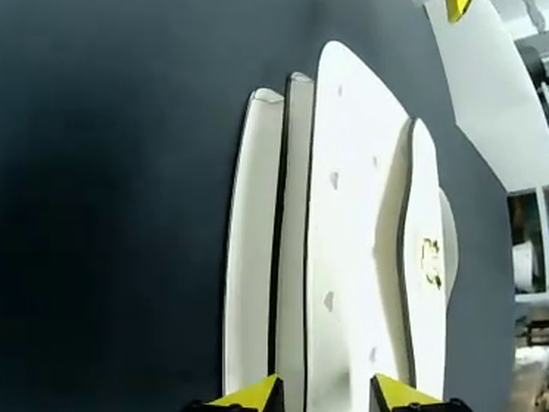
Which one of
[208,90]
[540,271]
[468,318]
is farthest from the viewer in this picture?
[540,271]

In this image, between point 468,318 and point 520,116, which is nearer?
point 468,318

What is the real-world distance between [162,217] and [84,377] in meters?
0.08

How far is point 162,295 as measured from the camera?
12.4 cm

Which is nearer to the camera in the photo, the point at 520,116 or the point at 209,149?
the point at 209,149

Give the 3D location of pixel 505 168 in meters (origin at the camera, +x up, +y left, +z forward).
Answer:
(0.095, -0.443, 0.487)

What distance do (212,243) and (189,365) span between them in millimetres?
57

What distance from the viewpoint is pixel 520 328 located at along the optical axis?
5.643 ft

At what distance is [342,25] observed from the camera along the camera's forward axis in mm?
270

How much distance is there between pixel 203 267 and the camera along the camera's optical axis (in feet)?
0.46

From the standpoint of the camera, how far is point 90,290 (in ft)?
0.35

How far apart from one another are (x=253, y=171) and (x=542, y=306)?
2668mm

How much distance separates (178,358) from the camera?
119mm

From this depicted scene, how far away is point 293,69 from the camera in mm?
208

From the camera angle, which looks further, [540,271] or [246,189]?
[540,271]

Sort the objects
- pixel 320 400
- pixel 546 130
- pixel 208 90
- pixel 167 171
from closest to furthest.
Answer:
pixel 320 400, pixel 167 171, pixel 208 90, pixel 546 130

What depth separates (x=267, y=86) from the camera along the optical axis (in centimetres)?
18.9

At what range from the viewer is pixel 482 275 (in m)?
0.36

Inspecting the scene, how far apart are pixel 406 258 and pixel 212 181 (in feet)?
0.33

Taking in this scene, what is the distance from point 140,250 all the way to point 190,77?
9.5cm

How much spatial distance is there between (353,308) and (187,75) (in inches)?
5.68

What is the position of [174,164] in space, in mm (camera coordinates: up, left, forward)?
(21, 48, 142)

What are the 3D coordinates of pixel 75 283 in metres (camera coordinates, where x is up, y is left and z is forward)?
(-0.026, 0.081, 0.103)
